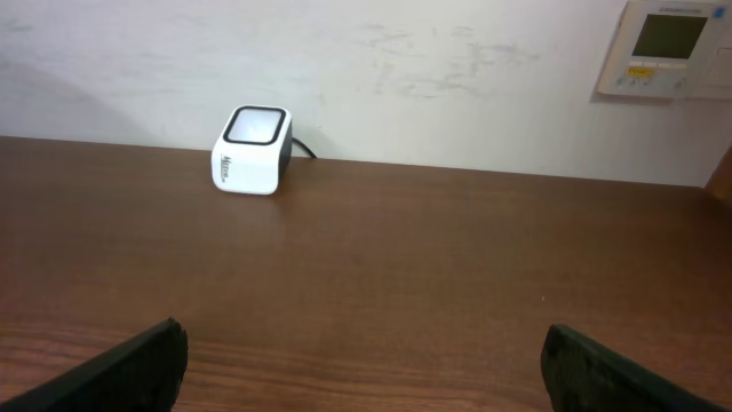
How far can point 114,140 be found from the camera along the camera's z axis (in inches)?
25.37

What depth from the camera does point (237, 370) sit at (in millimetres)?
272

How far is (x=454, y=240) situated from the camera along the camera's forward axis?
1.438ft

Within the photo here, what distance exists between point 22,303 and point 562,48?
71.0cm

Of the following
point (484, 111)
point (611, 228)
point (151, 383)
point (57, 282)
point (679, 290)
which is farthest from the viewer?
point (484, 111)

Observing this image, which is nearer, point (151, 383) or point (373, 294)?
point (151, 383)

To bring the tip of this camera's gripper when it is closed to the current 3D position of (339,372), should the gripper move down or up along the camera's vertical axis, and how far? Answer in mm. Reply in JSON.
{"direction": "down", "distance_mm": 90}

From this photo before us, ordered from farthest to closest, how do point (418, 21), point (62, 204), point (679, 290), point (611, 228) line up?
point (418, 21), point (611, 228), point (62, 204), point (679, 290)

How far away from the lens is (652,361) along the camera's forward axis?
305mm

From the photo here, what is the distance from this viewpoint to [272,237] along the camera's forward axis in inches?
16.66

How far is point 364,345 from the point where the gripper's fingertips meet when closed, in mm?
219

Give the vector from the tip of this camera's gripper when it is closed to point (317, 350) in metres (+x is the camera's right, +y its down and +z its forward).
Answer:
(-0.035, 0.080, 0.197)

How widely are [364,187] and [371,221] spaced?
0.097m

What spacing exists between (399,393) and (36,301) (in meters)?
0.318

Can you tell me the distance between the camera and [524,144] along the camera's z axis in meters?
0.626

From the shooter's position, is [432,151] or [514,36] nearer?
[514,36]

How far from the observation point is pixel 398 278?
373mm

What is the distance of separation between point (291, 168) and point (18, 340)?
378 millimetres

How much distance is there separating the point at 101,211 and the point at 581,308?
0.546 metres

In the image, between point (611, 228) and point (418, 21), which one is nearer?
point (611, 228)

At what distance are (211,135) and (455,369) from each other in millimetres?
538

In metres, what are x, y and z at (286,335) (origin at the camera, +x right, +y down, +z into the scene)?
(-0.062, 0.107, 0.303)

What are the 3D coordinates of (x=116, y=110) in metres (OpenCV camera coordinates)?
(-0.414, -0.158, 0.617)

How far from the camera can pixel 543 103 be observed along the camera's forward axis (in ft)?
1.940

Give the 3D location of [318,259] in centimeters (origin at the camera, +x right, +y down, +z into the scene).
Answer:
(-4.7, 5.8, 39.4)

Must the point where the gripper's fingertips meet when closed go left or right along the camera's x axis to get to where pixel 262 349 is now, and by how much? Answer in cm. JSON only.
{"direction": "left", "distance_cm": 7.8}

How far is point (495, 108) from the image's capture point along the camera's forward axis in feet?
1.960
